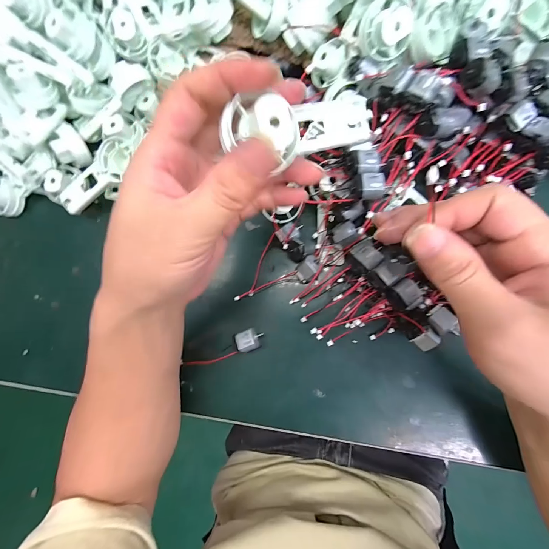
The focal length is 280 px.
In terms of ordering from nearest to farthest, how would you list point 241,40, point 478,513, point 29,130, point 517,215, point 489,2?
point 517,215 → point 489,2 → point 29,130 → point 241,40 → point 478,513

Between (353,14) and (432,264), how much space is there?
0.788 feet

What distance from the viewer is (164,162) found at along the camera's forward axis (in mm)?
136

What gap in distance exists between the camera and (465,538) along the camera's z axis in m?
0.376

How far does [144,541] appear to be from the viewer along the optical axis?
0.738 feet

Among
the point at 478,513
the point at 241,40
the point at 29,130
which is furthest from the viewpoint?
the point at 478,513

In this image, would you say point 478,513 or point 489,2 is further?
point 478,513

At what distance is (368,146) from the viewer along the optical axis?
0.221 metres

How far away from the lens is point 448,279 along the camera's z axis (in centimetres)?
13.8

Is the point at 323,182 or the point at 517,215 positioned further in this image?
the point at 323,182

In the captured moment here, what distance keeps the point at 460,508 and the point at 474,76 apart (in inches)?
21.20

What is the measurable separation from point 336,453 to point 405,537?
10.3 centimetres

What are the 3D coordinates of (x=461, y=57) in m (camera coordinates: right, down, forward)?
(0.133, -0.153, 0.200)

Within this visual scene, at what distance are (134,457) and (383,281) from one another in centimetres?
24.1

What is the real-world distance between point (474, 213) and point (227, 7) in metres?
0.273

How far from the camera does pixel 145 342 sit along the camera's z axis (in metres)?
0.180

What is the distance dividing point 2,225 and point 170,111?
31.2 centimetres

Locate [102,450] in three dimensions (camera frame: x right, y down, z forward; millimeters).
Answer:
(-129, 132, 212)

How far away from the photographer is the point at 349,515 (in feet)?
1.024

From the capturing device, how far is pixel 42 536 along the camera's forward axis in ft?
0.676

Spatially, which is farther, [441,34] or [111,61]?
[111,61]

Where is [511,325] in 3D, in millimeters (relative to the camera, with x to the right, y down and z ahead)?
(103, 22, 123)

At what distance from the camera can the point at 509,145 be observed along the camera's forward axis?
0.744 feet
